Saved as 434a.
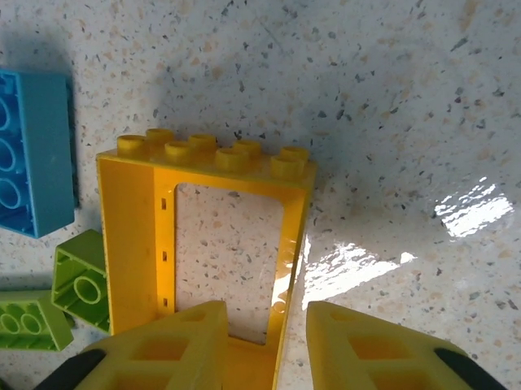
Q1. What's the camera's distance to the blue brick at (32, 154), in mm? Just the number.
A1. 117

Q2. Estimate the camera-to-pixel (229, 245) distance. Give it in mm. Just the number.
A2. 131

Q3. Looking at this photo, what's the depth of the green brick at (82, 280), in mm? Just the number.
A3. 133

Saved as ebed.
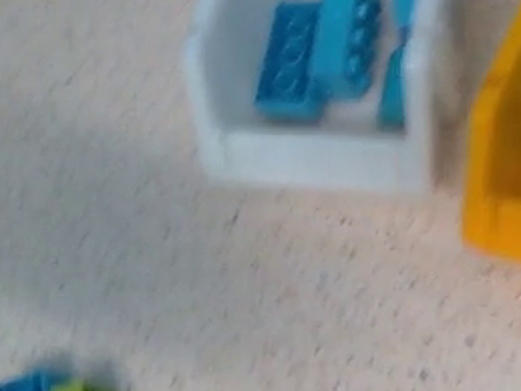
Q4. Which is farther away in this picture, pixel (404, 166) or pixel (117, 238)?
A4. pixel (117, 238)

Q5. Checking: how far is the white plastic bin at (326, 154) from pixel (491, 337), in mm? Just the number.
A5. 115

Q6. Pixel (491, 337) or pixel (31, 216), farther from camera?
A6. pixel (31, 216)

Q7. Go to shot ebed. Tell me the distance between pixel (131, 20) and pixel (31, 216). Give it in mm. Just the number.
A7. 138

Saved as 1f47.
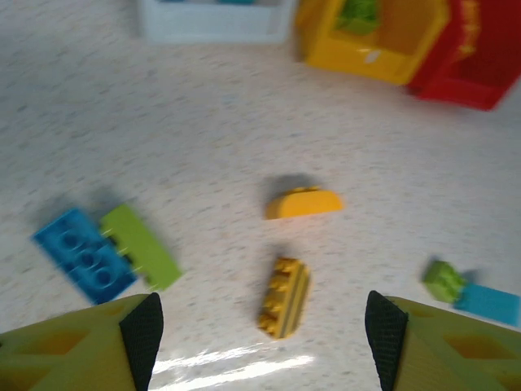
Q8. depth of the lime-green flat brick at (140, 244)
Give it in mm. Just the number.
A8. 209

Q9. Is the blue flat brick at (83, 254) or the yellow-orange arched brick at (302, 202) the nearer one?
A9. blue flat brick

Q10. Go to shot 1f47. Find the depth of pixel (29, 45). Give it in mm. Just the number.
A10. 225

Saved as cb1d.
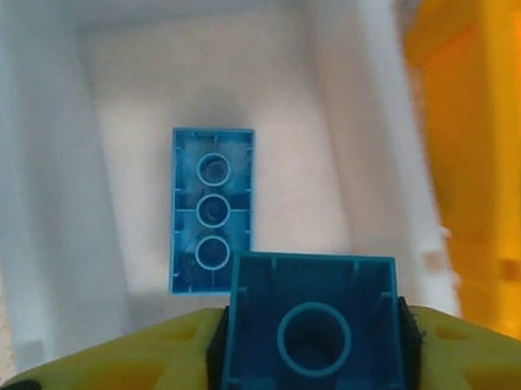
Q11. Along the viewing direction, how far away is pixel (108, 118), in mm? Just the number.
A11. 209

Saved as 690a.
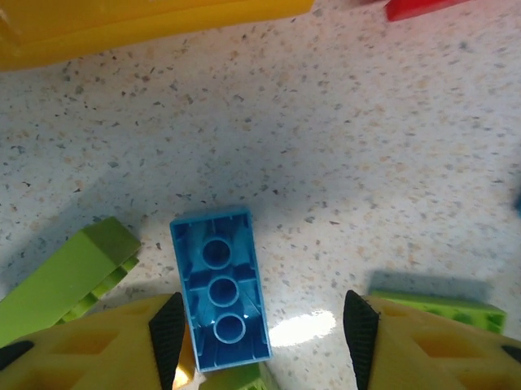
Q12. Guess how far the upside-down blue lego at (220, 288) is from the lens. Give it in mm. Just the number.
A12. 133

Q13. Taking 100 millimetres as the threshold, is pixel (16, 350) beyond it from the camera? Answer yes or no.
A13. no

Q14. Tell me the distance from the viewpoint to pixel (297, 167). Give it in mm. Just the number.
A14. 148

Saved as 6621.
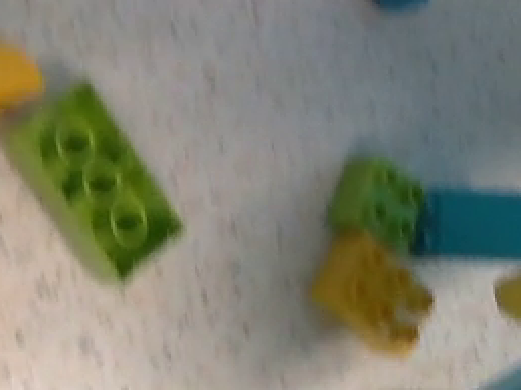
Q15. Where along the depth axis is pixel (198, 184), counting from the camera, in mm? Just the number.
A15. 303

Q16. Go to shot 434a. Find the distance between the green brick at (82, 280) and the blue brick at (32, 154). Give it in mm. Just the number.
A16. 54

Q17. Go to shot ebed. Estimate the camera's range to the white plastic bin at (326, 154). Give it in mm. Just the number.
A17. 374

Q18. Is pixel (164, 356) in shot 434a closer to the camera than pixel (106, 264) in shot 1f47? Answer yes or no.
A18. yes

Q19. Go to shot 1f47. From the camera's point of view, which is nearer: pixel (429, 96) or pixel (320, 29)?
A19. pixel (320, 29)

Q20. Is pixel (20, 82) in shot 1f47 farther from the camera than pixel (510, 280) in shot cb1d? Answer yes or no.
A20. yes

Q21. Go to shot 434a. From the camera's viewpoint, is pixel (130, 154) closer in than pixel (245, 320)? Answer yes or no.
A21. yes

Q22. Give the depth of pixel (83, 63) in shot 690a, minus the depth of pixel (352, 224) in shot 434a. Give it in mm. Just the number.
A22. 22

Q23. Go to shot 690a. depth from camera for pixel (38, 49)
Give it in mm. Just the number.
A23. 107

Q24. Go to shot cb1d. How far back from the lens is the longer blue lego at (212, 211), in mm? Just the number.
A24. 186

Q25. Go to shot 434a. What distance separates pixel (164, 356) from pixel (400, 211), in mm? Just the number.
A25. 85

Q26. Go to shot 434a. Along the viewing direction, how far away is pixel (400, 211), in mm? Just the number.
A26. 108

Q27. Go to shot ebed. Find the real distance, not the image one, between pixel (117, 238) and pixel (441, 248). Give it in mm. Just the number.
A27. 185

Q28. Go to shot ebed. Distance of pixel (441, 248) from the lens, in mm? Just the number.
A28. 375

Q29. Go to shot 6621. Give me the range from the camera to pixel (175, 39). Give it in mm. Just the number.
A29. 302

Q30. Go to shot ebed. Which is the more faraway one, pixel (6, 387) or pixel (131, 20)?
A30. pixel (131, 20)

